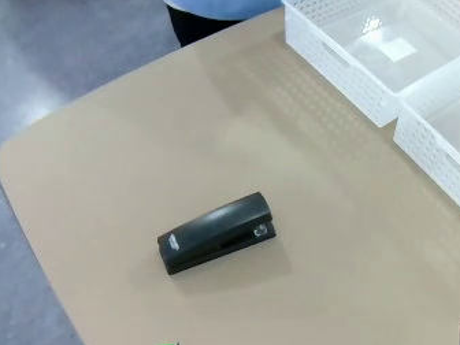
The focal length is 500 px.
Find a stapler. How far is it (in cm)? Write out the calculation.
Position in the image: (216, 232)
Edges: (161, 253), (270, 212)
Span in the image = √((270 - 161)² + (253 - 212)²) = 116 px
True span ≈ 11.4 cm
Distance = focal length · true span / span in the image = 500 · 11.4 / 116 = 49.1 cm
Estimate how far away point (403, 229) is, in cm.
54.7
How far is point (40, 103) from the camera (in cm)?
175.6
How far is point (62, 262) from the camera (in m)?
0.488
